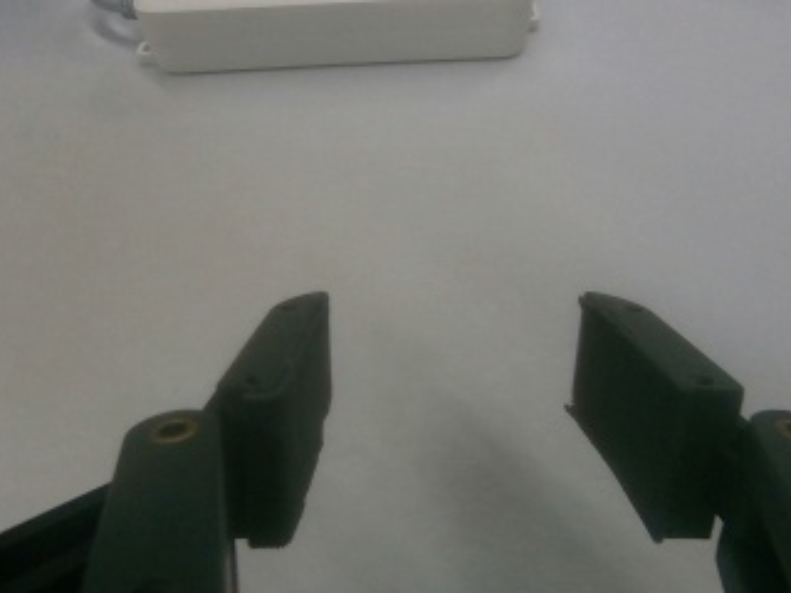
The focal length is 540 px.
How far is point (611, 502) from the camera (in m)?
0.127
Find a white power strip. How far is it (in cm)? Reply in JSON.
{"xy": [208, 35], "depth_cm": 22.3}
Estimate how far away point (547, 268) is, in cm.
16.8
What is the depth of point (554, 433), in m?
0.137
